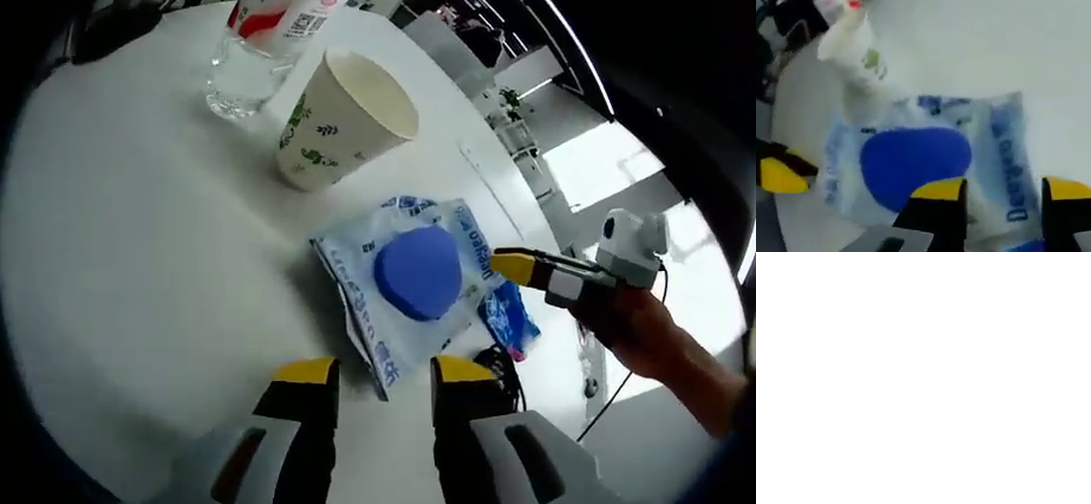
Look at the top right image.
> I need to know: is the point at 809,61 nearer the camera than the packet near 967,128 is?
No.
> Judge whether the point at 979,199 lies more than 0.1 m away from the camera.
Yes.
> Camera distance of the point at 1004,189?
14.0 cm.
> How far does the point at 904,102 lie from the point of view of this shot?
22.0 cm.
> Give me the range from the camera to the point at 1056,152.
14.7 cm.
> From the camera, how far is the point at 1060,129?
15.2 cm.
